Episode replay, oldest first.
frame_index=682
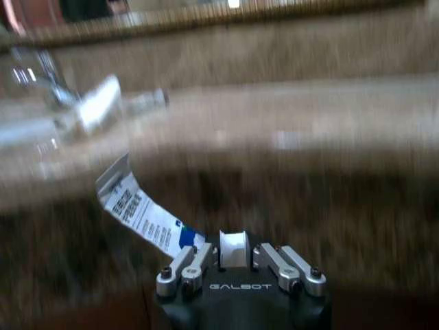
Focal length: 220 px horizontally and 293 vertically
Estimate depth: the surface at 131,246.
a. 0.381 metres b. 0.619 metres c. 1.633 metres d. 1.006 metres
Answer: a
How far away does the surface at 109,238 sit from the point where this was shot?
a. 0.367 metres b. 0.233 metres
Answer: a
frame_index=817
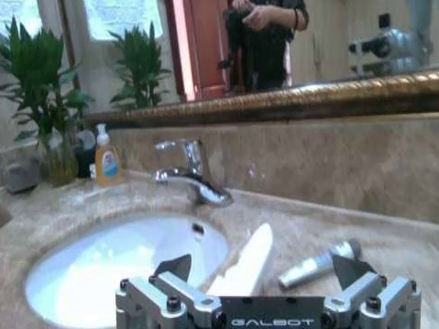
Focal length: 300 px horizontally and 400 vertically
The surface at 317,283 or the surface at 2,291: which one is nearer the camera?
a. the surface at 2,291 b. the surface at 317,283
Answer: b
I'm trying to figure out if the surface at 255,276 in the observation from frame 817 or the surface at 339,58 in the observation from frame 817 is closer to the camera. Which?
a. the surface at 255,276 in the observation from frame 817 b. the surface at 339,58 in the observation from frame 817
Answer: a
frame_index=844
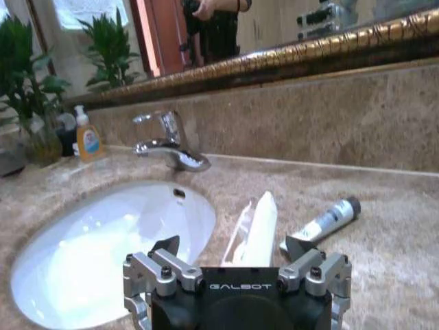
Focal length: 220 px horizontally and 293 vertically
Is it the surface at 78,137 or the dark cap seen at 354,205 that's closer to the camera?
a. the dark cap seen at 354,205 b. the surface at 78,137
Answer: a
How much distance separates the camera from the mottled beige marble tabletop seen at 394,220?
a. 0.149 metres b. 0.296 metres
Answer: b
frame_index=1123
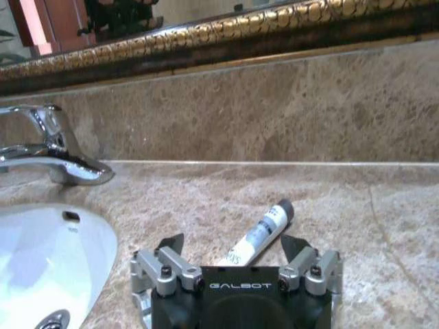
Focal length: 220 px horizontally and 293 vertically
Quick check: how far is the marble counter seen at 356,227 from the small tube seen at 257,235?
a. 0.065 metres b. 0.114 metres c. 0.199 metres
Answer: b
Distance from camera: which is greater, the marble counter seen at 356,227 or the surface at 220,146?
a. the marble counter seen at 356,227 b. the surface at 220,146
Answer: b
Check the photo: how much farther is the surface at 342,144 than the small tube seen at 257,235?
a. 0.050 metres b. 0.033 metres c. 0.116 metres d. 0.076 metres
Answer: c
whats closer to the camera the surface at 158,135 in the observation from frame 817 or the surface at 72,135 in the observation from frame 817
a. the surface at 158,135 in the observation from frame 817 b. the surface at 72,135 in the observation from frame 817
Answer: a
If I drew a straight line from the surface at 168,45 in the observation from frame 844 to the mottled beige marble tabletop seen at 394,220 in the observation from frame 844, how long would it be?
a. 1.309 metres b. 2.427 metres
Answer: b
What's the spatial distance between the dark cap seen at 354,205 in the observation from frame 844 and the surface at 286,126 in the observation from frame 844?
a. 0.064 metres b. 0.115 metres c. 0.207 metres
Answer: c
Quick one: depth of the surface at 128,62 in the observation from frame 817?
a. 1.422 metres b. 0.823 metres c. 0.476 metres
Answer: a
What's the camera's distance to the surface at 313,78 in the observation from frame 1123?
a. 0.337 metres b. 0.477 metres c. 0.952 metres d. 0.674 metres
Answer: a
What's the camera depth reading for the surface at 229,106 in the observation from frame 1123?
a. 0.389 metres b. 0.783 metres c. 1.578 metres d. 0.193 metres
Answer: a
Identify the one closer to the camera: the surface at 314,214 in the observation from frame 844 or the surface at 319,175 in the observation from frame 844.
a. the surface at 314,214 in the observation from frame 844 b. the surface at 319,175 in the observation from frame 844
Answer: a
